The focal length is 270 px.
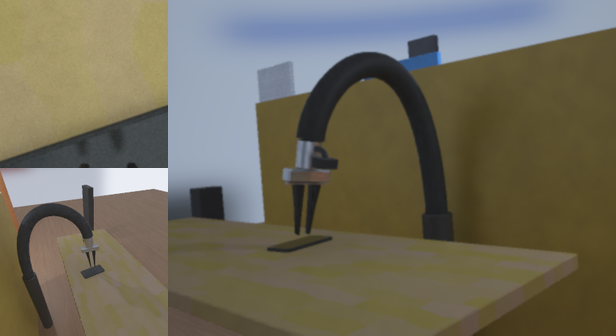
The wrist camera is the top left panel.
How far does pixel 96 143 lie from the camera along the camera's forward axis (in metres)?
0.185

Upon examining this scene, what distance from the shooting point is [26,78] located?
0.183 metres

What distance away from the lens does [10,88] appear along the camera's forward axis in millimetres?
184

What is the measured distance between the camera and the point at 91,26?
17.6 centimetres

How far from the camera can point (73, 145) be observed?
0.608 ft

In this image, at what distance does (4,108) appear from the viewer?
0.187 metres
